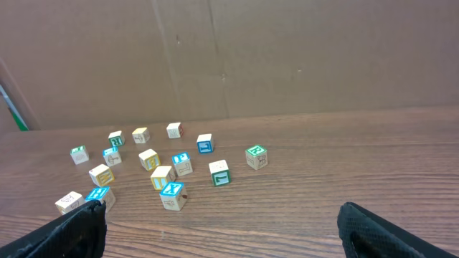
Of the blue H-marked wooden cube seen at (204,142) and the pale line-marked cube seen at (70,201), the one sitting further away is the blue H-marked wooden cube.
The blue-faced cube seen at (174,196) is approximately 42 mm in width.
